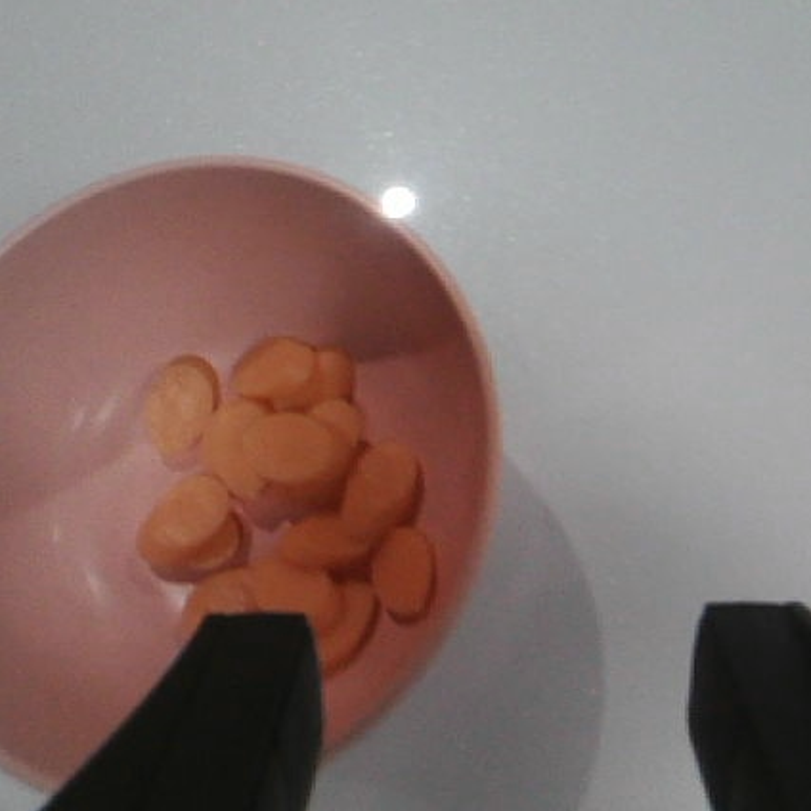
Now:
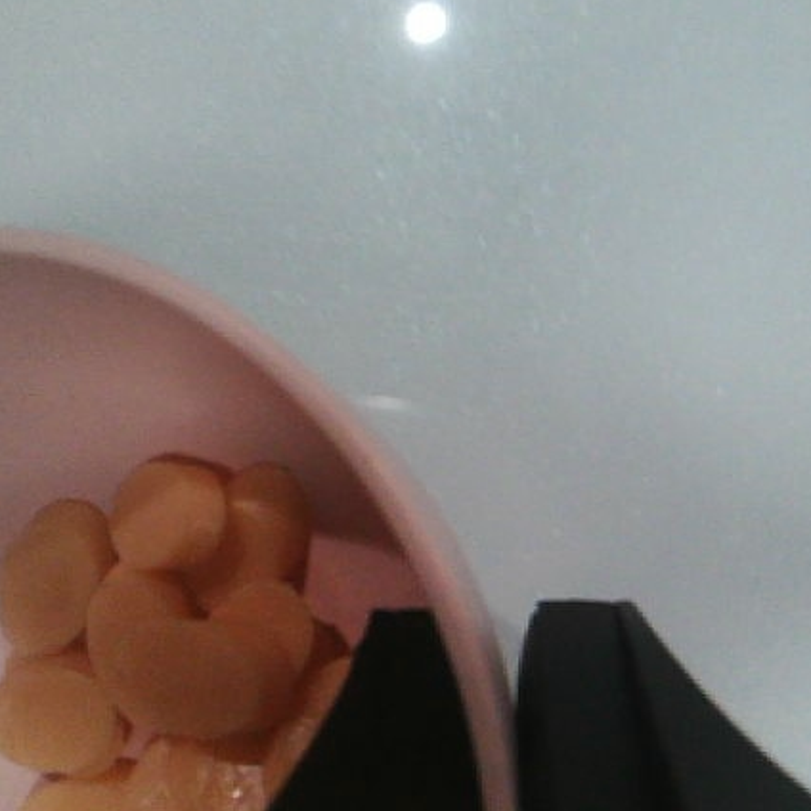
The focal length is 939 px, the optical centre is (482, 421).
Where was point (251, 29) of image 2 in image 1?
[275, 30]
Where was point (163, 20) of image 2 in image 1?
[215, 23]
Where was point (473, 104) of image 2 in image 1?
[420, 76]
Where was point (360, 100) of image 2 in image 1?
[345, 73]
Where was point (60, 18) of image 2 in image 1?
[144, 21]
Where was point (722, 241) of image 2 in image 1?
[578, 158]
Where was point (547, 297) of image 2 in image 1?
[465, 192]
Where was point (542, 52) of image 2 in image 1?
[466, 46]
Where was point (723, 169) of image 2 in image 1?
[579, 115]
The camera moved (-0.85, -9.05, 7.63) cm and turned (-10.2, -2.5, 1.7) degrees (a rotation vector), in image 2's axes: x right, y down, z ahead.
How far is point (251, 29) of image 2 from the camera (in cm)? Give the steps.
Match in image 1: (275, 30)
Lens distortion: small
With the camera's turn undone = (275, 30) rotated by (10.2, 2.5, -1.7) degrees = (285, -173)
Disparity in y = -173 - 29 = -202 px
Pixels from centre = -173 - 421 = -594 px
Depth = (focal length · move down - pixels from centre · move ahead) / disparity = (939 · (-9.05) - (-594) · 7.63) / (-202) = (-8497.95 - (-4532.22)) / (-202) = -3965.73 / (-202) = 19.6 cm
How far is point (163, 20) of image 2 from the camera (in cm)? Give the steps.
Match in image 1: (215, 23)
Lens distortion: small
With the camera's turn undone = (215, 23) rotated by (10.2, 2.5, -1.7) degrees = (220, -177)
Disparity in y = -177 - 20 = -197 px
Pixels from centre = -177 - 421 = -598 px
Depth = (focal length · move down - pixels from centre · move ahead) / disparity = (939 · (-9.05) - (-598) · 7.63) / (-197) = (-8497.95 - (-4562.74)) / (-197) = -3935.21 / (-197) = 20.0 cm
